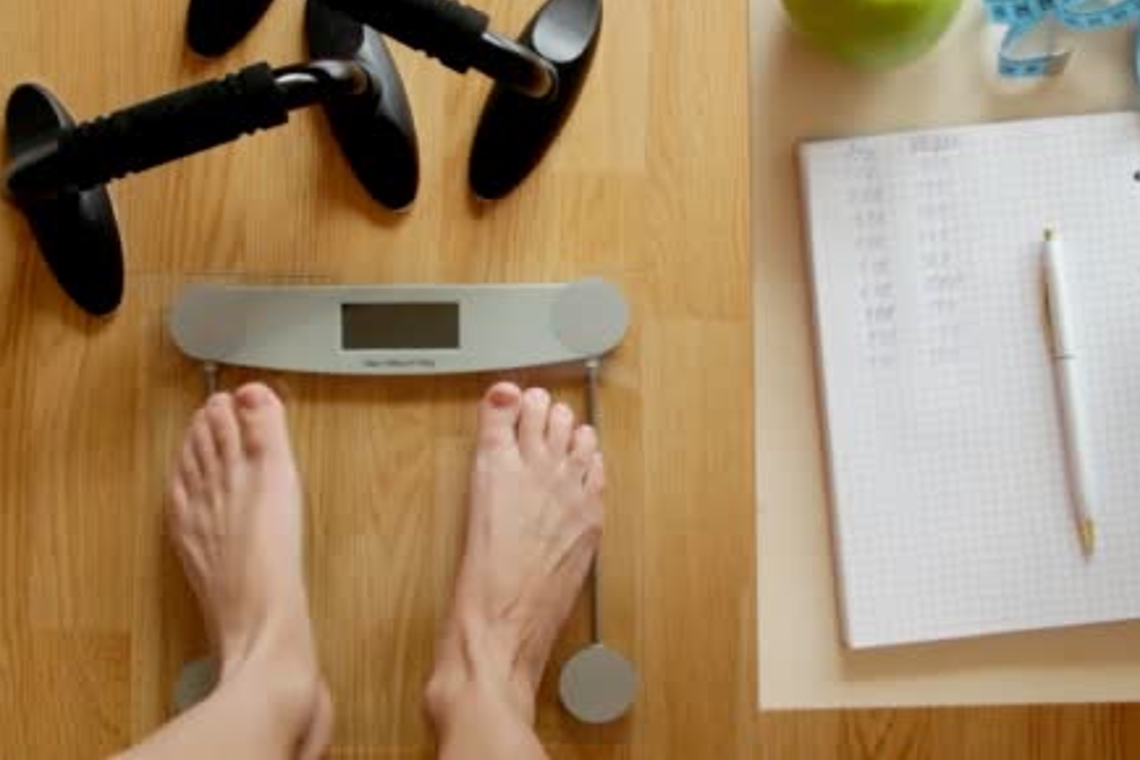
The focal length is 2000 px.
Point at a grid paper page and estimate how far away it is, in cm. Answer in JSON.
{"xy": [994, 376], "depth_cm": 83.3}
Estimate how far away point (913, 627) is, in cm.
82.6
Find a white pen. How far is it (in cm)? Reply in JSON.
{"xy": [1067, 386], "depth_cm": 82.7}
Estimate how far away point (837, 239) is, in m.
0.834
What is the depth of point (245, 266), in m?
0.847
